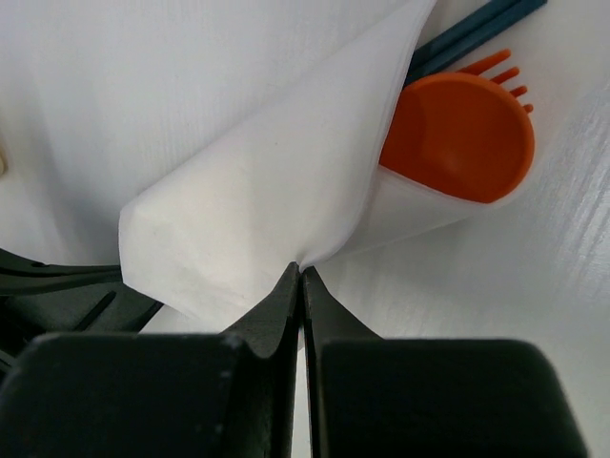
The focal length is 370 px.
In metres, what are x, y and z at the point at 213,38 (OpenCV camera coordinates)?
(-0.038, -0.077, 0.149)

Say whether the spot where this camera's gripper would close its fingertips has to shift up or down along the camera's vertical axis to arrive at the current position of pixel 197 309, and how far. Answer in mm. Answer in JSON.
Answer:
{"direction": "down", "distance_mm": 22}

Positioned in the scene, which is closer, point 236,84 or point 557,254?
point 557,254

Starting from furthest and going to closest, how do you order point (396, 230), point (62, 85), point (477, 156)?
point (62, 85)
point (396, 230)
point (477, 156)

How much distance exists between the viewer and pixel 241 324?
0.285ft

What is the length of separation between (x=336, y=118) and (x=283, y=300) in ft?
0.201

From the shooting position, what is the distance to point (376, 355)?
0.106ft

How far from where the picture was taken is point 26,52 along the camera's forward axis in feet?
0.685

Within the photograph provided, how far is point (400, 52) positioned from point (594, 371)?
125 mm

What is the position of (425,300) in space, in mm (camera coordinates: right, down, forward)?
(47, 28, 148)

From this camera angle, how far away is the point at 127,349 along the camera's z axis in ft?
0.108

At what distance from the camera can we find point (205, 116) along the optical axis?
0.166m

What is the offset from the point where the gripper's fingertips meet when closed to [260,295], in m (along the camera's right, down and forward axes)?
(-0.017, 0.012, 0.016)

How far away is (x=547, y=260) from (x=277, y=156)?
98 millimetres

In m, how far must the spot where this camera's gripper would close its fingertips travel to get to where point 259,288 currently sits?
0.025

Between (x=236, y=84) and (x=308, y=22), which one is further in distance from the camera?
(x=236, y=84)

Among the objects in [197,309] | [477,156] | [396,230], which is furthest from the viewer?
[197,309]

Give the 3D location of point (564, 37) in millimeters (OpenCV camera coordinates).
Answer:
(69, -51, 98)

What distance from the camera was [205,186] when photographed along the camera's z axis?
15.9 cm

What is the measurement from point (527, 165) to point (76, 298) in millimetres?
210

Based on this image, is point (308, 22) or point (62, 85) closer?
point (308, 22)

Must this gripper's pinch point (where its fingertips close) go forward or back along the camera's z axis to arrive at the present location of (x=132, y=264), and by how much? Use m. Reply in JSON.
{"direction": "forward", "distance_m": 0.037}

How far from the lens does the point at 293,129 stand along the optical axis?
0.437ft

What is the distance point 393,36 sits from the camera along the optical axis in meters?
0.109

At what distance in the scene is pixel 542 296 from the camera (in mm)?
126

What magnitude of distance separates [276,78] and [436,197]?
75 millimetres

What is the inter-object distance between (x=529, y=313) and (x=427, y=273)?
0.037 metres
